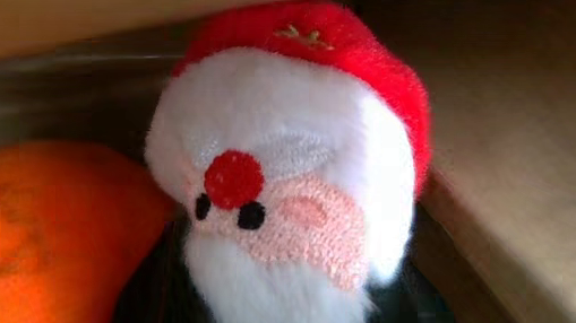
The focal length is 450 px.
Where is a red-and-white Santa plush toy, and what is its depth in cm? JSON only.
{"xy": [288, 139], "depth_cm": 6.8}
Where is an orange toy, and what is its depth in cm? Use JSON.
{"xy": [22, 249], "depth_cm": 8.1}
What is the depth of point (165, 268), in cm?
7.2
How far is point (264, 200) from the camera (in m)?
0.067
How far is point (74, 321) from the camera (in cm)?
7.8
